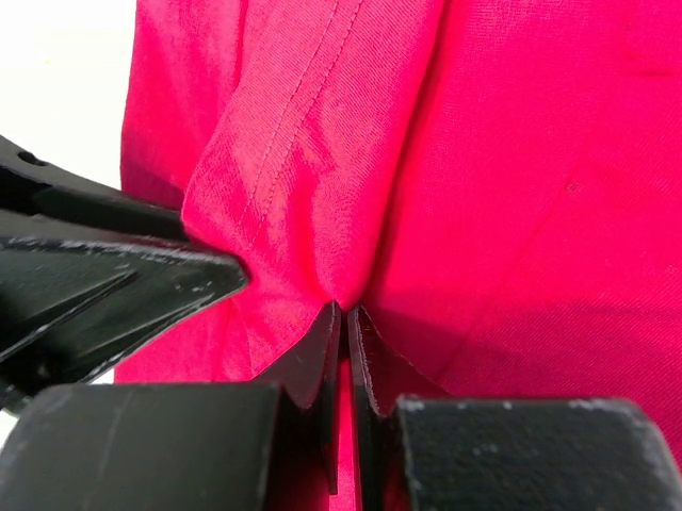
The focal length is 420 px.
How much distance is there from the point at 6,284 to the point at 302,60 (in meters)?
0.106

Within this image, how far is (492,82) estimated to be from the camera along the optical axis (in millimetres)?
105

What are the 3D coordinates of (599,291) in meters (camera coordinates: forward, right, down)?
(0.103, 0.062, 0.007)

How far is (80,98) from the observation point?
20.6cm

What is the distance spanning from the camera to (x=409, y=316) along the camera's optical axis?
13.0 cm

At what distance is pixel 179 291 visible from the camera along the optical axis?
13.5cm

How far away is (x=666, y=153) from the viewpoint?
9.1 cm

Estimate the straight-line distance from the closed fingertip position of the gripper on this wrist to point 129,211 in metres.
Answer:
0.086

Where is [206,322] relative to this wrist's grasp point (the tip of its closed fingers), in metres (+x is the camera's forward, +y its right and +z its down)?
(0.032, -0.061, 0.008)

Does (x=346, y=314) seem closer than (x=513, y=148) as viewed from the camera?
No

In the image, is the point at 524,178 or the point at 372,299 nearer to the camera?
the point at 524,178

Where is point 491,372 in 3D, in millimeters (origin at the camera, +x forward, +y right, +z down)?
(120, 41, 32)

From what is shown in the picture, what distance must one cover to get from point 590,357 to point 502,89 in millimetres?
72

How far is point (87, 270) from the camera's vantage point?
12.1cm

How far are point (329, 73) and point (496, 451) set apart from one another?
4.42 inches

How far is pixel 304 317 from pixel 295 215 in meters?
0.036

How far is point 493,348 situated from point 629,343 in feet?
0.108

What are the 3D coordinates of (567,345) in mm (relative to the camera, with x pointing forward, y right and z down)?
(109, 57, 22)

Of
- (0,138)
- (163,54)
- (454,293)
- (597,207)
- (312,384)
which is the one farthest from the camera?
(163,54)

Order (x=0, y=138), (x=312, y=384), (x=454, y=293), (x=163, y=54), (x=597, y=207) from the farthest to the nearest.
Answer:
(x=163, y=54) > (x=0, y=138) > (x=454, y=293) > (x=597, y=207) > (x=312, y=384)

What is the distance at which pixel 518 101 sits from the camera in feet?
0.341

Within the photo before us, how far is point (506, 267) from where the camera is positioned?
113 mm

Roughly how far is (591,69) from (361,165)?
60mm

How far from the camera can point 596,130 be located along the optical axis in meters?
0.097

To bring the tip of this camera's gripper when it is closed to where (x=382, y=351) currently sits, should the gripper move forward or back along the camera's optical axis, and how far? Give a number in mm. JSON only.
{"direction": "back", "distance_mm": 47}

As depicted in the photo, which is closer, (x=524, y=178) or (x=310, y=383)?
(x=310, y=383)

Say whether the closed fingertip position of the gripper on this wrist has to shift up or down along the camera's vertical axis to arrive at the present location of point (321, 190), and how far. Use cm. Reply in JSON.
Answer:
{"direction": "up", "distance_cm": 4.0}
